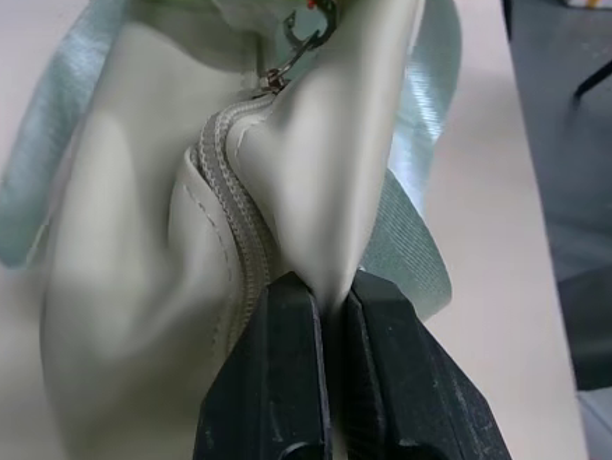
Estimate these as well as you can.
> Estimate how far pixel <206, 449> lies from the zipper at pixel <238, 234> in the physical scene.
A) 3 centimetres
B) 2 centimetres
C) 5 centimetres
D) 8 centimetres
C
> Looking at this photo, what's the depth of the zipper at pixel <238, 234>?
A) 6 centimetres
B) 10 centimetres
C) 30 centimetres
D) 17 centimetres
B
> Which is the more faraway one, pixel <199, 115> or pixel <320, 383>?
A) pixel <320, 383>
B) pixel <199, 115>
B
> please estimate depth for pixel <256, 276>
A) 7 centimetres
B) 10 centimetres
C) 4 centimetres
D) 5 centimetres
B
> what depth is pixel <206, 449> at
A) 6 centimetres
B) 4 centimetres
A
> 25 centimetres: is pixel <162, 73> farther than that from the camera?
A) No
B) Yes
A
